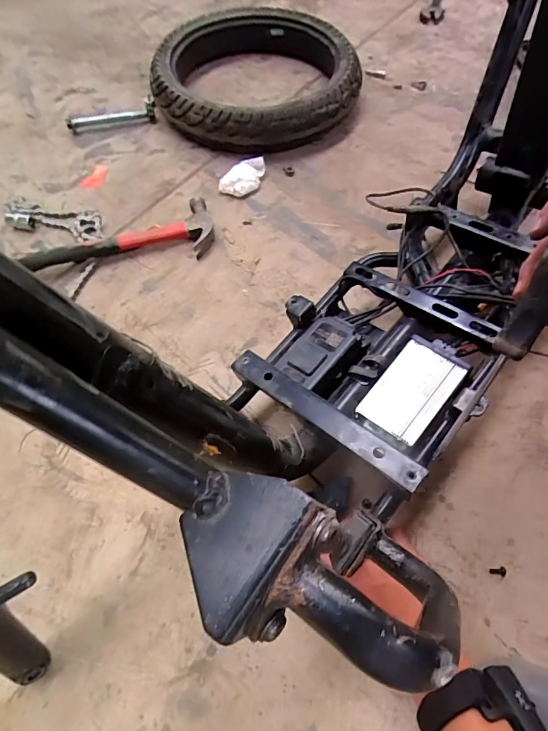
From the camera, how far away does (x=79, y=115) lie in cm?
80.7

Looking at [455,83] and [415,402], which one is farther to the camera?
[455,83]

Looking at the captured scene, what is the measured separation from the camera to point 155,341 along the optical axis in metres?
0.56

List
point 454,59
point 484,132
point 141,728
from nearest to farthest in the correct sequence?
point 141,728
point 484,132
point 454,59

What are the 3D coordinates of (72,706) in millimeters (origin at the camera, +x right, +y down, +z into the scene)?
(-191, 325, 356)

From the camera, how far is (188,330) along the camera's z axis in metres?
0.57

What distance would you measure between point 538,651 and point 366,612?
0.39 metres

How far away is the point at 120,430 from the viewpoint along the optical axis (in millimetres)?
129

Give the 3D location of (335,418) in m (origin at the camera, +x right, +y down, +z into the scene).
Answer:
(0.060, 0.053, 0.377)

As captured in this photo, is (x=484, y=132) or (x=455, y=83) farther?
(x=455, y=83)

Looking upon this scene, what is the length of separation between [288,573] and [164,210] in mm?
671

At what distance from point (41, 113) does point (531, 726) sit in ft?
3.61

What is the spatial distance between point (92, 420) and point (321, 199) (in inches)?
25.31

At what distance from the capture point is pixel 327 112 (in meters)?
0.73

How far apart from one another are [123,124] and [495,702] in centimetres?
96.1

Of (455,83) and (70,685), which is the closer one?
(70,685)

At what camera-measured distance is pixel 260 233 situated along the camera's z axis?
0.65 meters

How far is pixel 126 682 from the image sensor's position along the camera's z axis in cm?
36.6

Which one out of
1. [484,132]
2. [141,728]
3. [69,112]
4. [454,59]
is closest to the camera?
[141,728]

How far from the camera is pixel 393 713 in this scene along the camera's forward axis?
1.066 ft

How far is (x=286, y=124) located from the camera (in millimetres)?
702

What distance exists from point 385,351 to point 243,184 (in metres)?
0.41

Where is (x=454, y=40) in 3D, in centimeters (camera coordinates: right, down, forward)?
(42.2, -73.8, 98.8)
